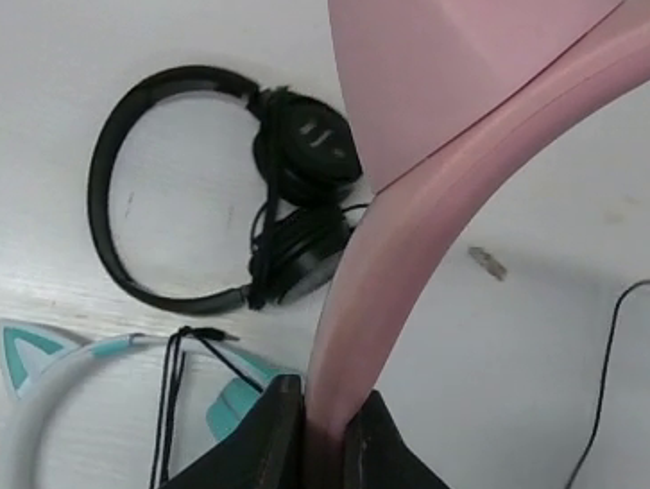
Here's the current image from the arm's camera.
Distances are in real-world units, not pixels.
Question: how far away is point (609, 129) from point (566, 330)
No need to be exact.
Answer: around 15 centimetres

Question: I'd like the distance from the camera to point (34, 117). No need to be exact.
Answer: around 46 centimetres

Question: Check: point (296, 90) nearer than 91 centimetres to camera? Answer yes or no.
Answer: yes

